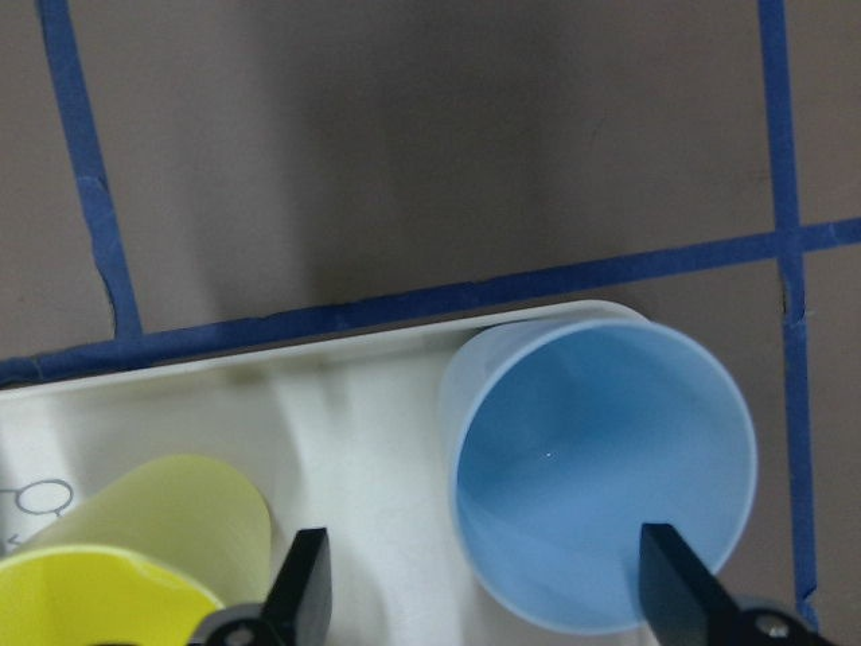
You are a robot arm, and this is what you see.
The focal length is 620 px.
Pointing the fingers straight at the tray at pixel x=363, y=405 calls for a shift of 4 cm to the left and 2 cm up.
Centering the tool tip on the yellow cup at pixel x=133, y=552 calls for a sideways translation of 8 cm to the left.
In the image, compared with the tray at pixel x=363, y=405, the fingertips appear lower.
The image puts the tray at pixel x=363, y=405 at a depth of 22 cm.
